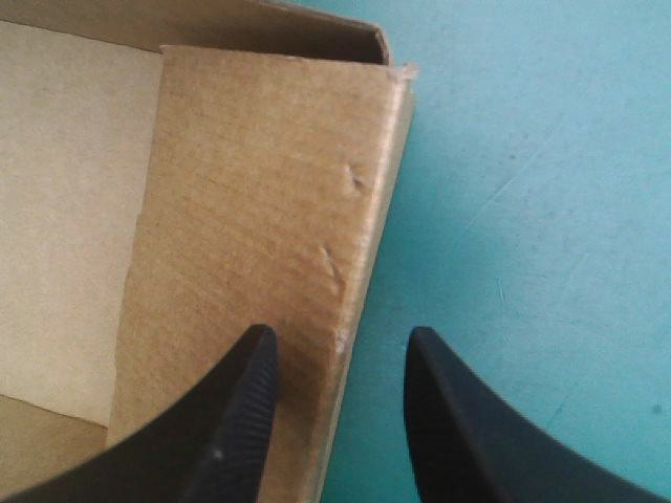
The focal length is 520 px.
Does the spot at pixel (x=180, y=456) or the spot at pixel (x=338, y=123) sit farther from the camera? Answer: It would be the spot at pixel (x=338, y=123).
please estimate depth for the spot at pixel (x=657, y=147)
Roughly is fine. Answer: About 20 centimeters.
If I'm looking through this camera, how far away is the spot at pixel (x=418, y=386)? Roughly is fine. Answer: I'd estimate 10 centimeters.
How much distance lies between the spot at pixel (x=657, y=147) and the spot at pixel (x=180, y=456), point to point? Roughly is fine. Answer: I get 20 centimeters.
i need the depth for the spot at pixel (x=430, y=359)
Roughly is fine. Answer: Its depth is about 10 centimeters.
